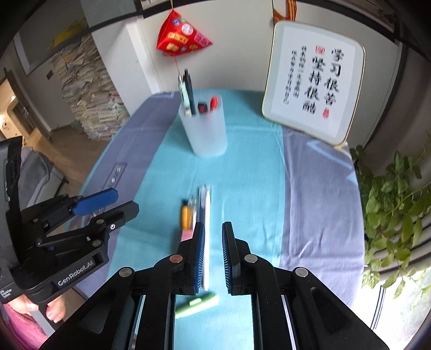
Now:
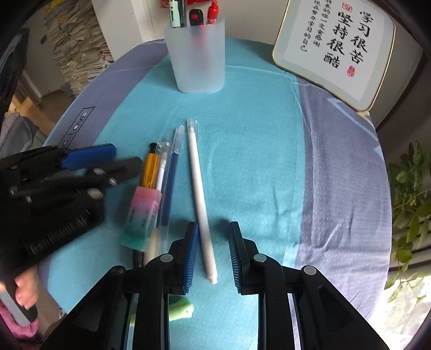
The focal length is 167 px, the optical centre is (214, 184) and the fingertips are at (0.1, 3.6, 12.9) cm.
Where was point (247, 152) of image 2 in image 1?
[245, 202]
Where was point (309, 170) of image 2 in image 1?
[287, 208]
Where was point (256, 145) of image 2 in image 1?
[251, 195]
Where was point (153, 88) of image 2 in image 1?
[174, 151]
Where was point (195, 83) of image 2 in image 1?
[206, 151]
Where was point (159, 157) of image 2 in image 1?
[191, 210]
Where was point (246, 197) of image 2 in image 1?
[246, 230]
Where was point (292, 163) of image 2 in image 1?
[276, 205]
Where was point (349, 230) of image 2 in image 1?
[320, 243]
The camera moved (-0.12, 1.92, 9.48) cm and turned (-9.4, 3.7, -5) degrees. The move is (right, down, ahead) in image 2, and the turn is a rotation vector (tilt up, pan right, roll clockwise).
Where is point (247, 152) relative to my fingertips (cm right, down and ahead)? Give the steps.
Same point in image 1: (245, 202)
Lens distortion: small
Corrected for the turn = (245, 202) rotated by (9.4, -3.7, 5) degrees = (233, 177)
Shift in y = 177 − 152 = 25 px
Pixels from centre = 177 − 184 = -7 px
Depth = (focal length × move down − pixels from centre × move ahead) ÷ shift = (167 × 1.92 − (-7) × 9.48) ÷ 25 = (320.64 − (-66.36)) ÷ 25 = 387 ÷ 25 = 15.5 cm
Right of the camera = (x − centre x) × depth ÷ focal length = (247 − 214) × 15.5 ÷ 167 = 3.1 cm
Down from the camera = (y − centre y) × depth ÷ focal length = (152 − 184) × 15.5 ÷ 167 = -3.0 cm
From the fingertips = (right, down, depth) − fingertips = (3.1, -3.0, 15.5) − (0.1, 3.6, 12.9) = (3.0, -6.6, 2.6) cm
Between the fingers? no
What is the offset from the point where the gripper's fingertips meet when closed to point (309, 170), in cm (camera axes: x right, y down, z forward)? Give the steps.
Same point in image 1: (287, 208)
Lens distortion: too large to triangulate
Estimated depth ≈ 14.4 cm
Right of the camera ≈ 9.3 cm
Down from the camera ≈ -1.3 cm
From the fingertips = (right, down, depth) − fingertips = (9.3, -1.3, 14.4) − (0.1, 3.6, 12.9) = (9.2, -4.9, 1.5) cm
Between the fingers? no
